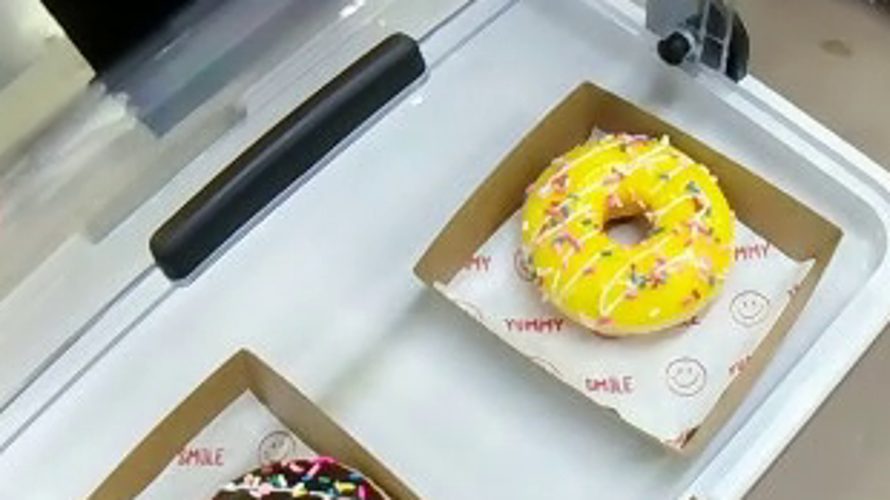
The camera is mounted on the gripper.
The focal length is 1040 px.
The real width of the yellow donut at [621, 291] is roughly 9.1 centimeters.
